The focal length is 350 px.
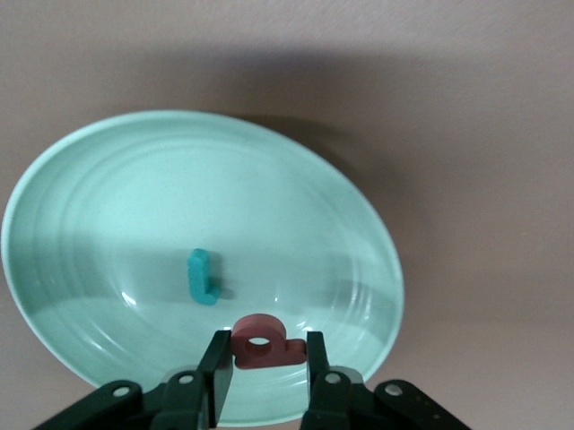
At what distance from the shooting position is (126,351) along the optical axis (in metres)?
0.215

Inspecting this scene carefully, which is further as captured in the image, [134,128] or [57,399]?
[57,399]

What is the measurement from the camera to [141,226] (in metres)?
0.180

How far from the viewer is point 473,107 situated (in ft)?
0.499

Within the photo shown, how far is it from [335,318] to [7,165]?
7.49 inches

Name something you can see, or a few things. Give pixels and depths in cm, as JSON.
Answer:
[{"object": "green plate", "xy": [108, 206], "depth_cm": 17.4}]

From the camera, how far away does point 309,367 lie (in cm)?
12.6

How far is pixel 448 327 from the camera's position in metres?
0.211

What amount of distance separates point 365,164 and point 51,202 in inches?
5.98

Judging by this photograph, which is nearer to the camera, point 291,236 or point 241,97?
point 241,97

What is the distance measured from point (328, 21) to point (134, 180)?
113 mm

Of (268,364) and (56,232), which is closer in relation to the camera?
(268,364)

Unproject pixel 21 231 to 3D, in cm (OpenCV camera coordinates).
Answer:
(-12.9, 0.6, 16.6)

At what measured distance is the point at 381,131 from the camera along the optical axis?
0.522ft

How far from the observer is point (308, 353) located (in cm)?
13.8

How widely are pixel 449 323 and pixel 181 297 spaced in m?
0.161

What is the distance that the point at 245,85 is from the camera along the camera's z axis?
153 mm

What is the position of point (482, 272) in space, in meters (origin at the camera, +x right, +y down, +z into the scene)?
(0.107, 0.030, 0.192)
